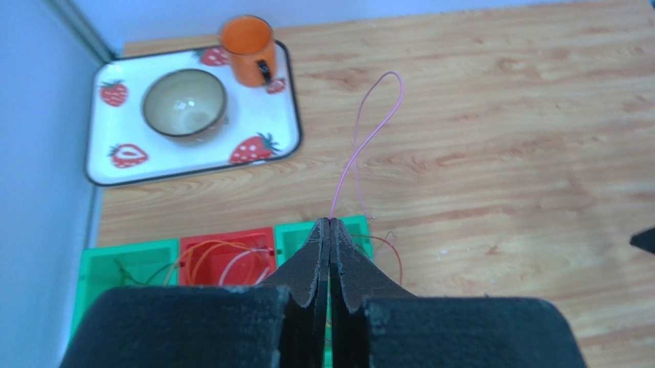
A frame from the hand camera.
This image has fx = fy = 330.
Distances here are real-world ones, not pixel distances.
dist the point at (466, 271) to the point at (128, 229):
515 mm
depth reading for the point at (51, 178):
506 mm
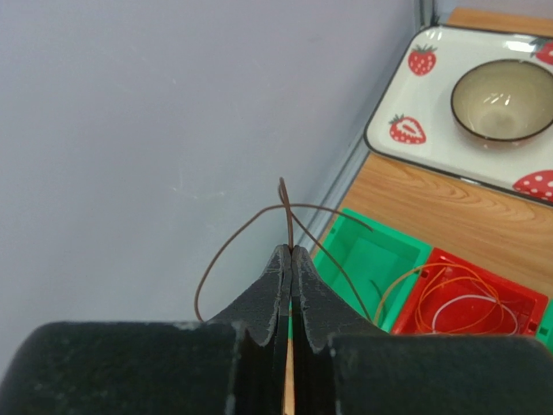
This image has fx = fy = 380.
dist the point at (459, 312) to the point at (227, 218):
309 mm
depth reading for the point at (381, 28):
587 mm
